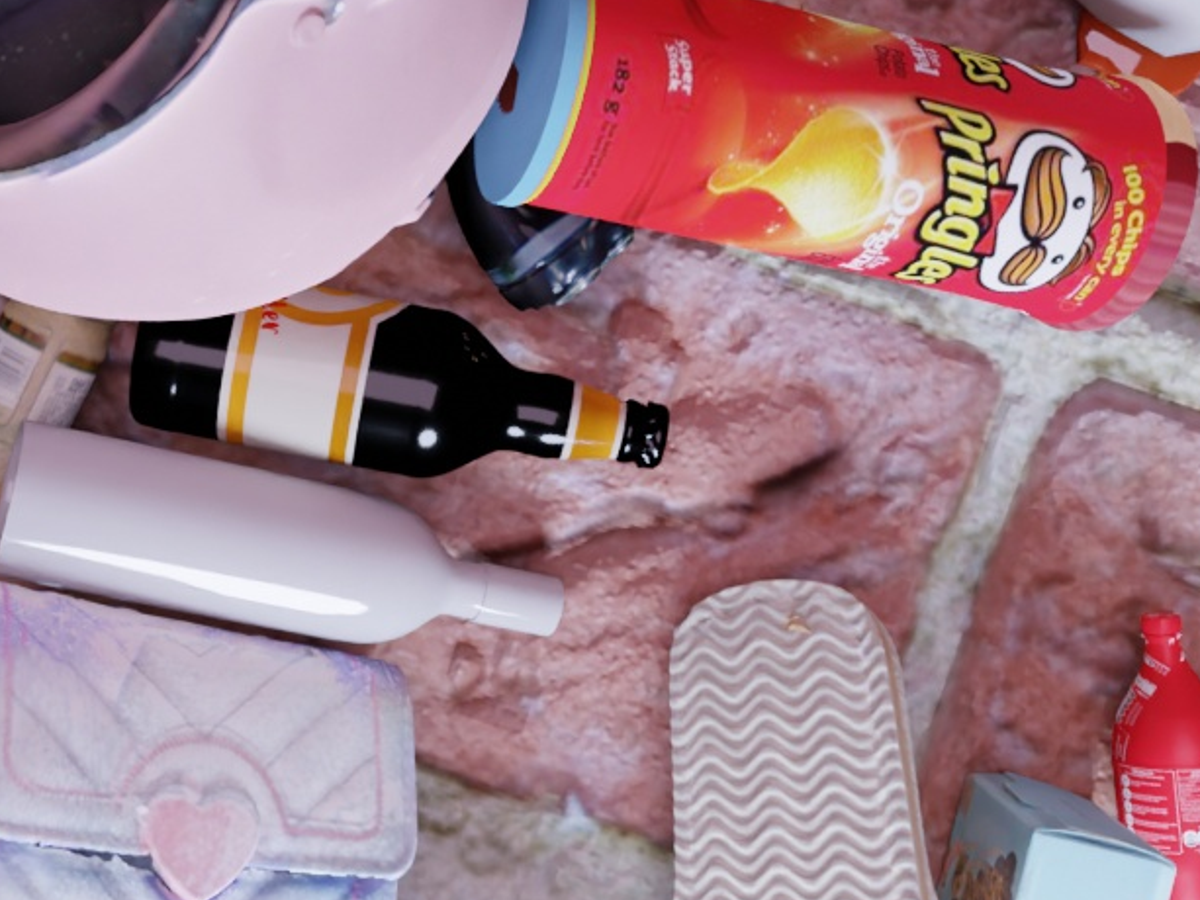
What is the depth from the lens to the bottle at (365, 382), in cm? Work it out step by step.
Edge pixels: (133, 345), (668, 433)
Physical size parallel to the image plane ≈ 18.7 cm
Apparent size = √((668 - 133)² + (433 - 345)²) = 542 px
Focal length ≈ 1800 px
Depth = focal length × physical size / apparent size = 1800 × 18.7 / 542 = 62.1 cm
